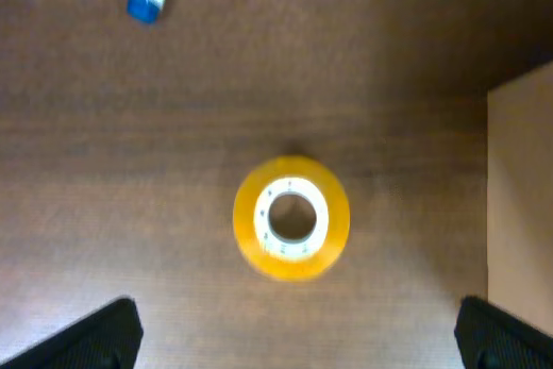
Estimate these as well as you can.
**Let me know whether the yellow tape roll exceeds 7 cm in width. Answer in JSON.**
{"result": false}

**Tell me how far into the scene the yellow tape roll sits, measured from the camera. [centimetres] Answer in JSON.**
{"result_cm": 15.9}

